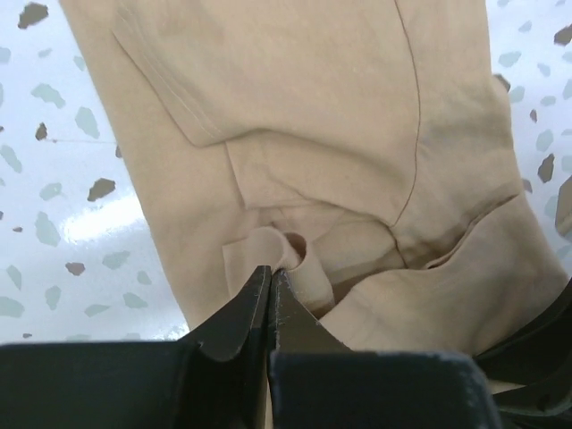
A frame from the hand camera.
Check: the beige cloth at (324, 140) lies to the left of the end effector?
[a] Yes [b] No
b
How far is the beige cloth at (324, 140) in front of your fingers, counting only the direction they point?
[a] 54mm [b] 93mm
b
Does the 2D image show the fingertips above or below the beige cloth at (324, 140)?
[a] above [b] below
b
